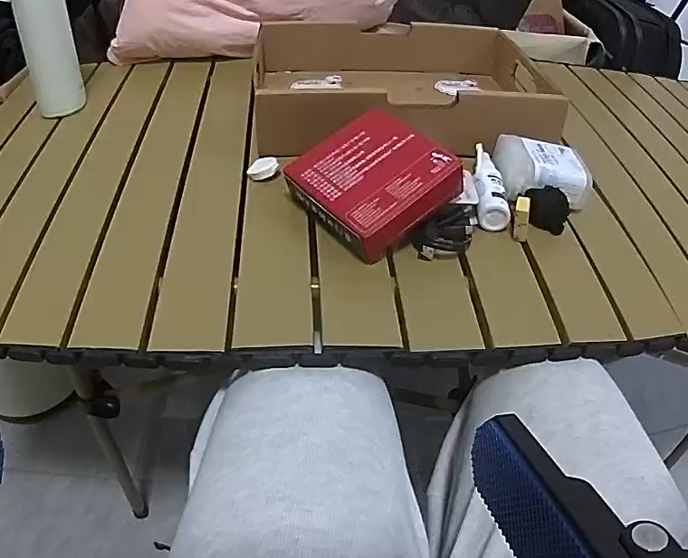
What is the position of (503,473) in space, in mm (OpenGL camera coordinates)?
(32, -37, -100)

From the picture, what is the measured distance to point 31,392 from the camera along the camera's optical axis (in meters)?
0.735

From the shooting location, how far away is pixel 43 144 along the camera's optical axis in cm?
53.2

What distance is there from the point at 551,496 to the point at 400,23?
31.03 inches

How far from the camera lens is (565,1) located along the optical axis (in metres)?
0.906

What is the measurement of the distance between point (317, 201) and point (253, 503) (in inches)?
8.89

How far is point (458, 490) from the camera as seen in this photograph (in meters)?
0.338

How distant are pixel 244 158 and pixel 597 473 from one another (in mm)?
402

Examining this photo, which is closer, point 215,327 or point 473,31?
point 215,327

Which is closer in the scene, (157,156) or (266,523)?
(266,523)

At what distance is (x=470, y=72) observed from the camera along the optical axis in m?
0.675

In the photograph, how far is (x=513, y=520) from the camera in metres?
0.094

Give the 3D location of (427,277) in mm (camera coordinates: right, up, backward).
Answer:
(62, 1, -408)

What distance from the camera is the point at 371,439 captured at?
31.5 centimetres

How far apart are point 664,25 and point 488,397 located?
969 millimetres

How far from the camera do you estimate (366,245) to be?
394 millimetres

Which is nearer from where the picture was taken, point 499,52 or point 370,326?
point 370,326
